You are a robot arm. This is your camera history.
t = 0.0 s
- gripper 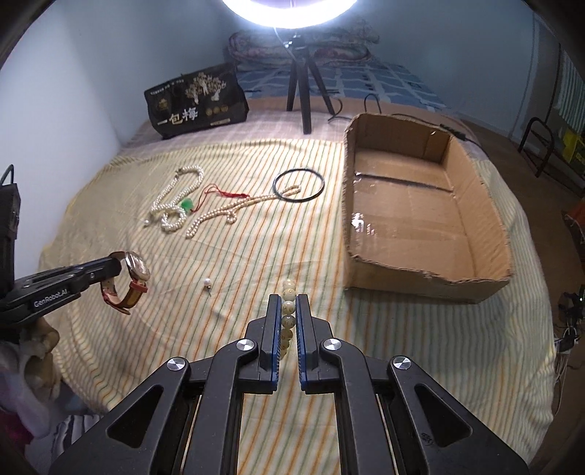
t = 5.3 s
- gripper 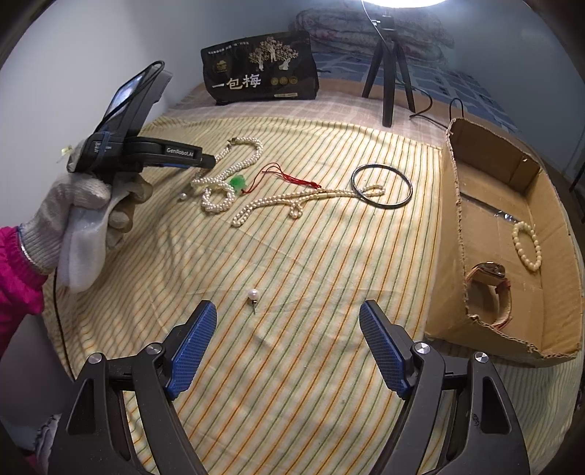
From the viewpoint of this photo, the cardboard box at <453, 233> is twelve centimetres away.
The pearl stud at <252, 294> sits seventeen centimetres from the camera.
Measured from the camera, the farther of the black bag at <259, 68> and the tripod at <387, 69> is the black bag.
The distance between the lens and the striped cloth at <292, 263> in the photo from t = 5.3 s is nineteen centimetres.
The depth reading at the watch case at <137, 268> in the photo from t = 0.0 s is sixteen centimetres.
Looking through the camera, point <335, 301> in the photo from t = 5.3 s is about sixteen centimetres away.
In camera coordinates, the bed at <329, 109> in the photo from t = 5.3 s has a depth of thirty-four centimetres.
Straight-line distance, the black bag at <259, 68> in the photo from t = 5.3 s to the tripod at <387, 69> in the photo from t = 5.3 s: twenty-four centimetres.
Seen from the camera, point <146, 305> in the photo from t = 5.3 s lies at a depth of eighteen centimetres.
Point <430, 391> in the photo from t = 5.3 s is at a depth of five centimetres.
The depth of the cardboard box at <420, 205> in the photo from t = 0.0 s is twenty-five centimetres.
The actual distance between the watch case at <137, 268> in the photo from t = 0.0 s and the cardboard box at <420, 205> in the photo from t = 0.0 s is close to thirty-two centimetres.
